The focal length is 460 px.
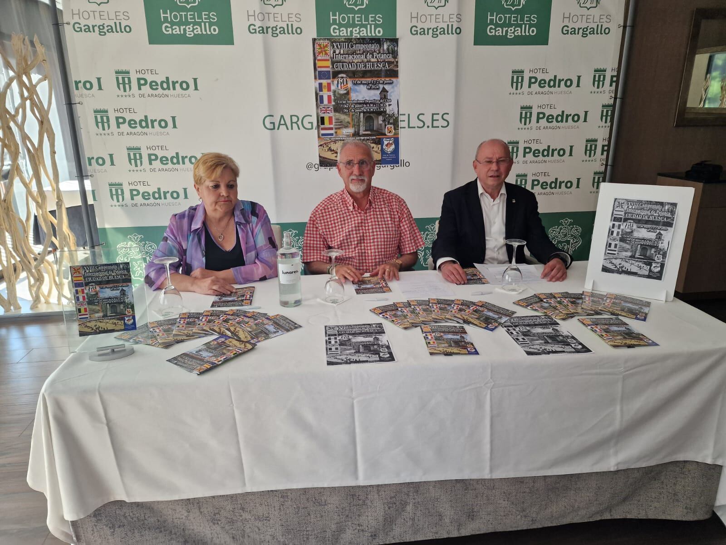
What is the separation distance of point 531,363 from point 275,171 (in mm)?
2951

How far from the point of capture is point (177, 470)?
142cm

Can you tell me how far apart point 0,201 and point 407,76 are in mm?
3511

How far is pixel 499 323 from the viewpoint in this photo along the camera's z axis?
1.71m

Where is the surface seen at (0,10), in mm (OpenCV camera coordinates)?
(-2769, -2002, 3545)

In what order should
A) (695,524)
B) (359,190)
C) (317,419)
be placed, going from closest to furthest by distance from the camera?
(317,419), (695,524), (359,190)

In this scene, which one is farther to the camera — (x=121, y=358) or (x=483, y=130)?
(x=483, y=130)

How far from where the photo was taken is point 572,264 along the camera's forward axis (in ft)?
8.07

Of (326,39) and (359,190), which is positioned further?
(326,39)

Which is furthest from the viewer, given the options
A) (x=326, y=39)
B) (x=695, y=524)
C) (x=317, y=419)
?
(x=326, y=39)

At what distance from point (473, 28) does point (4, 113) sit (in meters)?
3.79

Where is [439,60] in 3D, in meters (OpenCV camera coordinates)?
(0.63, -1.72, 3.78)

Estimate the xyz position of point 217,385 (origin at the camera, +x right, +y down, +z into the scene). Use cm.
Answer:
(-44, 34, 139)

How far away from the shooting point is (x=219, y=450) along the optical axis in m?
1.42

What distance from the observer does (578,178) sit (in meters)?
4.18

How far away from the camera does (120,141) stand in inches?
146

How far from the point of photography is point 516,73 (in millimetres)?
3875

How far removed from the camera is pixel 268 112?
3752 millimetres

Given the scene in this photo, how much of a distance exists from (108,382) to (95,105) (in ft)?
10.1

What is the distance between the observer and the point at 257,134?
12.4ft

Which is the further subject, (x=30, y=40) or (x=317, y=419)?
(x=30, y=40)

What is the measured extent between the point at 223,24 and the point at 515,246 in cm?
295

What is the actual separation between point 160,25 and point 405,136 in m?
2.07
